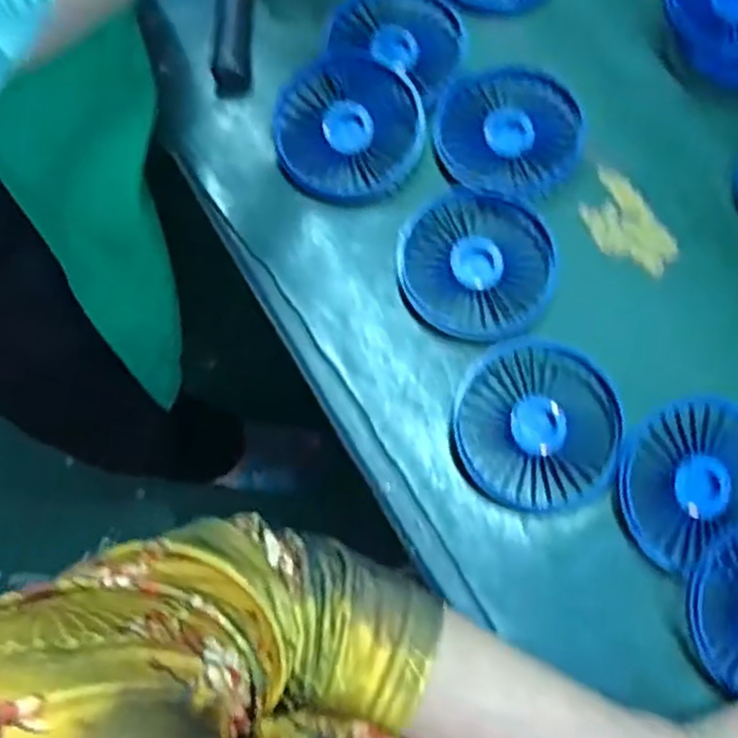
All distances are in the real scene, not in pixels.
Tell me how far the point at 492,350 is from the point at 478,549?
107mm

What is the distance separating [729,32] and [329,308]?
0.955 ft

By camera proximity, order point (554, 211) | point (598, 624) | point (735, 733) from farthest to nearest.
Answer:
point (554, 211) > point (598, 624) > point (735, 733)

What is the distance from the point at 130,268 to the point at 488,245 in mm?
245

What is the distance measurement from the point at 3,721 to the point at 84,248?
1.116 feet

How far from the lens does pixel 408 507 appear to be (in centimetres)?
39.9

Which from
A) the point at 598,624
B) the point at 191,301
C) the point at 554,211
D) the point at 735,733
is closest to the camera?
the point at 735,733

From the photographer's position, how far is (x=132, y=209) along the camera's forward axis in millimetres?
487

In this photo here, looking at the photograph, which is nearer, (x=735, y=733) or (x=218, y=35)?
(x=735, y=733)

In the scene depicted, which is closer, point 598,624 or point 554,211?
point 598,624

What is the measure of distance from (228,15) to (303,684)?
0.391m

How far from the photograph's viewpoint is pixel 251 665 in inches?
11.08

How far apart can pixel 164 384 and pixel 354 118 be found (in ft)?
1.188

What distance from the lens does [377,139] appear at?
1.483 ft

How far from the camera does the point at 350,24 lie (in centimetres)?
47.5

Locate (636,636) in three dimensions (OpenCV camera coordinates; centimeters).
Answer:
(13.2, 13.2, 37.6)

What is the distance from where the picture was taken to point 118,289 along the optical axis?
52.1 cm

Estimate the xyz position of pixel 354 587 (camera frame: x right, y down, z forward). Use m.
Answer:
(-0.006, 0.096, 0.335)

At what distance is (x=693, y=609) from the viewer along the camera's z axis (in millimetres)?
371

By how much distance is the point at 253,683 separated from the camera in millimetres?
280

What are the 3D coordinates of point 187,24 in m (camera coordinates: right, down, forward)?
(-0.115, -0.218, 0.483)

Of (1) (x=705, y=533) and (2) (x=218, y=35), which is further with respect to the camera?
(2) (x=218, y=35)

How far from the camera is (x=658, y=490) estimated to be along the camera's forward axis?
389 millimetres
